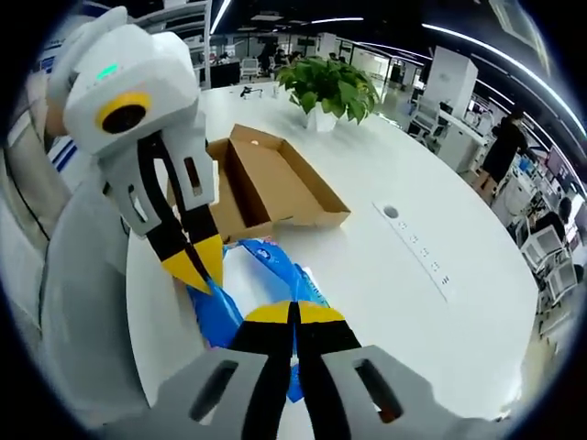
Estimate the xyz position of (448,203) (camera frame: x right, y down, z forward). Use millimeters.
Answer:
(495, -41, 478)

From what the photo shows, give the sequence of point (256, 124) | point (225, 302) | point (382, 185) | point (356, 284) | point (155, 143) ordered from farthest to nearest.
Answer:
point (256, 124) > point (382, 185) > point (356, 284) > point (225, 302) > point (155, 143)

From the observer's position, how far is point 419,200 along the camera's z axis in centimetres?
46.9

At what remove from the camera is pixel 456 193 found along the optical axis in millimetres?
525

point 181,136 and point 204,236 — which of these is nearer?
point 181,136

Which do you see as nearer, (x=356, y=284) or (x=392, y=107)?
(x=356, y=284)

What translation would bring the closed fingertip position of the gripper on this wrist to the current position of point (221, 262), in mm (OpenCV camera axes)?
(-64, -22, 3)

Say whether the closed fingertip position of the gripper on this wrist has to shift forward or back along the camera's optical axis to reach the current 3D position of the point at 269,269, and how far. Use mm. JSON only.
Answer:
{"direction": "forward", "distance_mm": 42}

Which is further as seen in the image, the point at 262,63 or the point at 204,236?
the point at 262,63

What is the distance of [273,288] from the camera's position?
0.513 ft

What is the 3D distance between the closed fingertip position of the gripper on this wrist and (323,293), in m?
0.177

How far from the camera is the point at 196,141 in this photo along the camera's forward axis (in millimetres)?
107

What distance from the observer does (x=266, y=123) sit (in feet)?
2.355

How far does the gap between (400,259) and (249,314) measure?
1.130 ft

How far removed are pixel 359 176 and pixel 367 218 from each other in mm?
158

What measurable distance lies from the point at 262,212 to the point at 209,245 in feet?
0.568

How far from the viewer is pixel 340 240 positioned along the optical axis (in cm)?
36.1

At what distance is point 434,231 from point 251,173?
449 millimetres

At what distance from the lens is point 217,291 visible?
0.432ft

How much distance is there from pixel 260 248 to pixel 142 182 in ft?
0.397

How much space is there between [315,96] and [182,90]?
1.842 ft

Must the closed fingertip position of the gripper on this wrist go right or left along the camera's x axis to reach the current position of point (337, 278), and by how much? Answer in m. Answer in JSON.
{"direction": "right", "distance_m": 0.062}

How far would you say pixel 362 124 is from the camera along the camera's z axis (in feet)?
2.697

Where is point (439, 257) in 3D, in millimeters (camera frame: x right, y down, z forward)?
(332, 93, 343)

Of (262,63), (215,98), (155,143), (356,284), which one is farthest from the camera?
(262,63)

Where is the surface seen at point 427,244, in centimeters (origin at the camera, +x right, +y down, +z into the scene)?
(30.8, 6.4, 36.6)

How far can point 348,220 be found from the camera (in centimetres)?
39.8
